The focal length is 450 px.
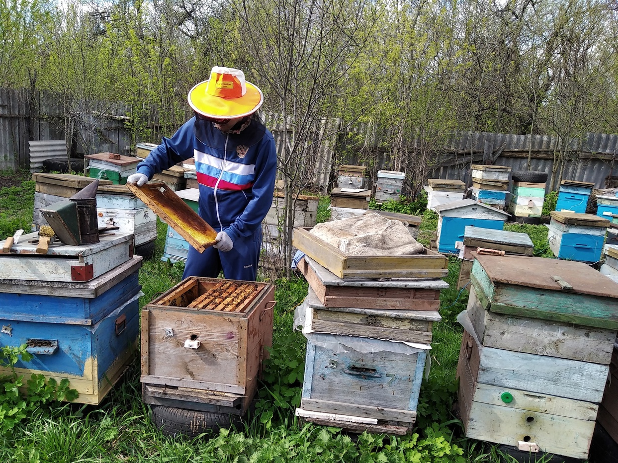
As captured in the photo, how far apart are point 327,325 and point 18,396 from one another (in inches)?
67.5

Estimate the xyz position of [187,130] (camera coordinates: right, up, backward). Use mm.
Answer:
(-803, 664, -2961)

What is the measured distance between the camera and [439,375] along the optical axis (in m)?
3.07

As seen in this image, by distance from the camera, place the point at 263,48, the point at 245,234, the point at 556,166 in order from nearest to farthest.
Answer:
1. the point at 245,234
2. the point at 263,48
3. the point at 556,166

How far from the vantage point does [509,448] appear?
2.37 meters

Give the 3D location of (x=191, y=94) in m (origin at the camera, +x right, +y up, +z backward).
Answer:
(-0.72, 0.84, -2.77)

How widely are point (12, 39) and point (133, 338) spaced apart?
10843 millimetres

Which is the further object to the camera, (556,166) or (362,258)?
(556,166)

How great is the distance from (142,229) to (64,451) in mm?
2899

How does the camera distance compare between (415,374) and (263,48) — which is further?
(263,48)

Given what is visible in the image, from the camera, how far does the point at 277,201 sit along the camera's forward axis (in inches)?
192

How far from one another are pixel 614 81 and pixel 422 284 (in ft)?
40.5

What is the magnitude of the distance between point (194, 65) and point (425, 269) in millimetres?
9024

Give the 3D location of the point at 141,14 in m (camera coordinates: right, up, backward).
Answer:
(-3.86, 4.99, -10.33)

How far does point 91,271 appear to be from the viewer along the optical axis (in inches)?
91.8

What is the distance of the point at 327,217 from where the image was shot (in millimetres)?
7756

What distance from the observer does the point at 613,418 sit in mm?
2379

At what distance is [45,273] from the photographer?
2.28 m

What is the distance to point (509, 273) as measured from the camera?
2.33 m

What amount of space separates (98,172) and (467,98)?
11.6 meters

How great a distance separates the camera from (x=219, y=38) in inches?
400

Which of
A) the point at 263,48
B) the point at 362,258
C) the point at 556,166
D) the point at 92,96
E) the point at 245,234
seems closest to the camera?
the point at 362,258

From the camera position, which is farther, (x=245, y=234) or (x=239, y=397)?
(x=245, y=234)
